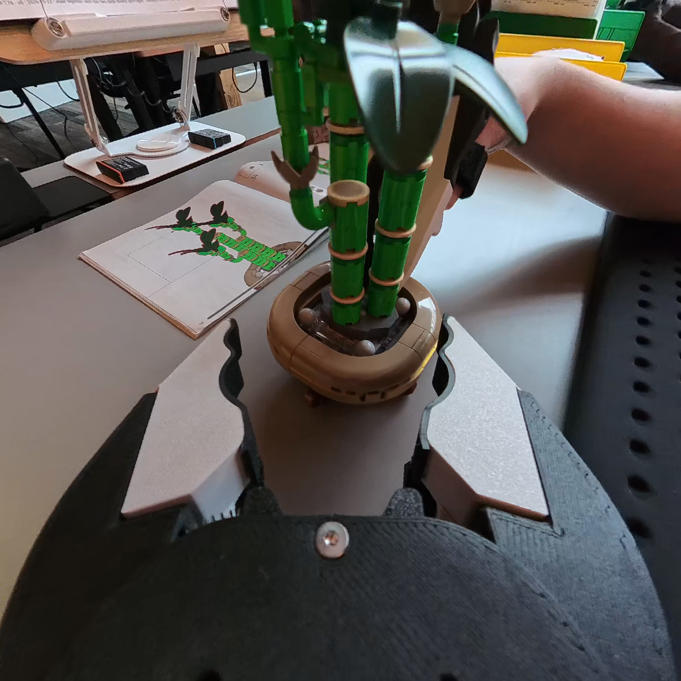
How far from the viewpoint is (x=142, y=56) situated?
4.042 feet

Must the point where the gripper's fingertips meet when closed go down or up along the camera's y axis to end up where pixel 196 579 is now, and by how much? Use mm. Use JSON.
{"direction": "down", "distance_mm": 52}

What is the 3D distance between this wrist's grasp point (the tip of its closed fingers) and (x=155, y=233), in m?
0.266

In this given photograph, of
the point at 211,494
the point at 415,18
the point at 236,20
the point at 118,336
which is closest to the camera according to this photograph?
the point at 211,494

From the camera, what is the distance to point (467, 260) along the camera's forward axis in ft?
0.919

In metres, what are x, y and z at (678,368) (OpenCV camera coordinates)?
(0.212, 0.017, 0.179)

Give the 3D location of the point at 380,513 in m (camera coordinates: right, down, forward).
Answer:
(0.021, 0.090, 0.148)

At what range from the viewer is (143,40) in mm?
311

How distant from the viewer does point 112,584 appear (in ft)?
0.159

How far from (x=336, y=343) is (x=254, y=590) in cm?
11.7

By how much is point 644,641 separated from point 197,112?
3359 millimetres

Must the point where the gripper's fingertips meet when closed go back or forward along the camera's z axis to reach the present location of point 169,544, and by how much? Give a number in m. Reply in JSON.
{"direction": "back", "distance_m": 0.100}

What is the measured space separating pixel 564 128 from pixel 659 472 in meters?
0.247

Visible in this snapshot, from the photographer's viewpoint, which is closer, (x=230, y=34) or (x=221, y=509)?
(x=221, y=509)

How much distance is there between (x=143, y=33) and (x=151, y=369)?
1.214ft

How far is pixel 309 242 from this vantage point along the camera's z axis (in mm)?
287

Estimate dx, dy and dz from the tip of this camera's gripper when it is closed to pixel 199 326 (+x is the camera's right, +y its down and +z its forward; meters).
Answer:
(-0.110, 0.003, 0.071)

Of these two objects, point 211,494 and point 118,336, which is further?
point 118,336

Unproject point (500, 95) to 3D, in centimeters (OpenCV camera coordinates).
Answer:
(3.8, -5.8, 6.8)

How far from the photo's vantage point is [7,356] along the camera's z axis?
0.678 ft

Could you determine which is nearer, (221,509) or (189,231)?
(221,509)

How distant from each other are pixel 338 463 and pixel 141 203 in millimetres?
382

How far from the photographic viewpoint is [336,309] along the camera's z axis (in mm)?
150

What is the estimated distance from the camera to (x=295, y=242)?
290 millimetres

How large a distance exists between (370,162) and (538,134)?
16.7 centimetres

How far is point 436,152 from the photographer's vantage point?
0.149 m

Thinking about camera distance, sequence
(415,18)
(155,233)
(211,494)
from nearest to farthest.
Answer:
(211,494) → (415,18) → (155,233)
